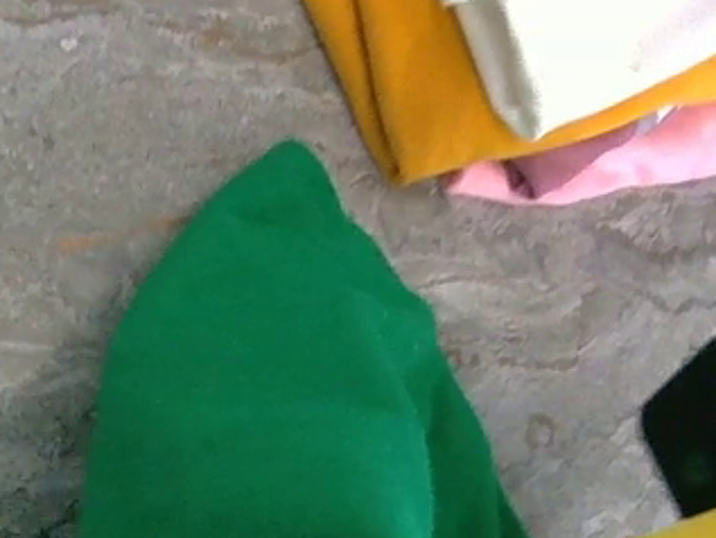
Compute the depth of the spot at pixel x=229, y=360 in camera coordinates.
15.2 centimetres
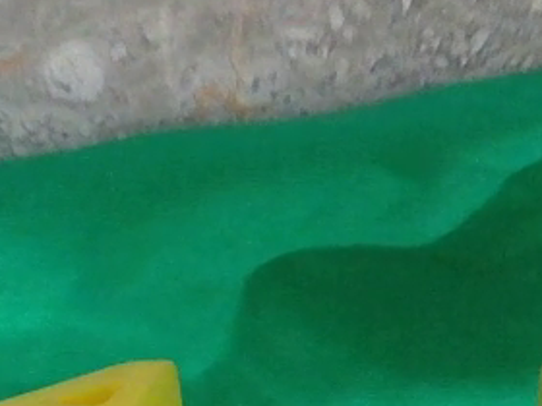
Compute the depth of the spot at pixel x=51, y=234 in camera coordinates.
12.4 centimetres
